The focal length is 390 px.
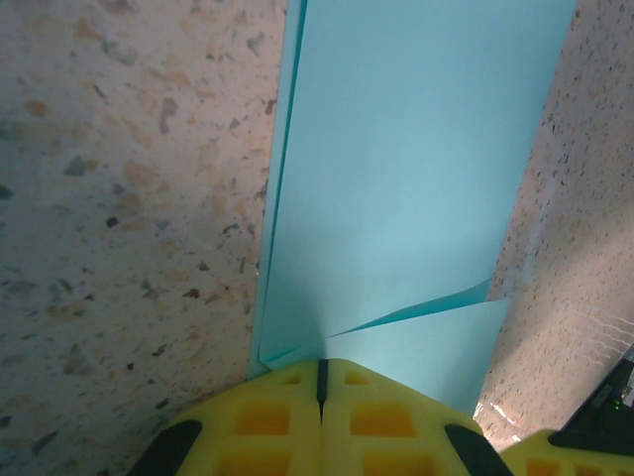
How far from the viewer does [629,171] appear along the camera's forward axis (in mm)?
216

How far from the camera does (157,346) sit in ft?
0.213

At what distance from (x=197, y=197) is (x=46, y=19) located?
1.12 inches

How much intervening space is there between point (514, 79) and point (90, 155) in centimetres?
11.1

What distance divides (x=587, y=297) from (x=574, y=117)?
0.149m

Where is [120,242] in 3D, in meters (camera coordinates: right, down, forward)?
(-0.029, 0.001, 0.056)

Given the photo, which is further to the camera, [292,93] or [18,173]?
[292,93]

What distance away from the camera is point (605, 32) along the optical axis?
0.458 ft

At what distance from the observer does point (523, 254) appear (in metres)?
0.154

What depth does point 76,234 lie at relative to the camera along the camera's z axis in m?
0.052

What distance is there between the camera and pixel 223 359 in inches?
2.93

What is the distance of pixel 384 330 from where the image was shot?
0.108 metres

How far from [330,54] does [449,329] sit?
10.1 cm

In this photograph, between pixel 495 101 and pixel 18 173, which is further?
pixel 495 101

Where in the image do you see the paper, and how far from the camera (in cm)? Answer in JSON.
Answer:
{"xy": [407, 169], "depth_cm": 9.3}

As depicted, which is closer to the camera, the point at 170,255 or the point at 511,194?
the point at 170,255

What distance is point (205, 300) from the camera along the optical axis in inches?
2.68

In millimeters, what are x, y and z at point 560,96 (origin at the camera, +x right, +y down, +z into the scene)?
(85, -49, 133)
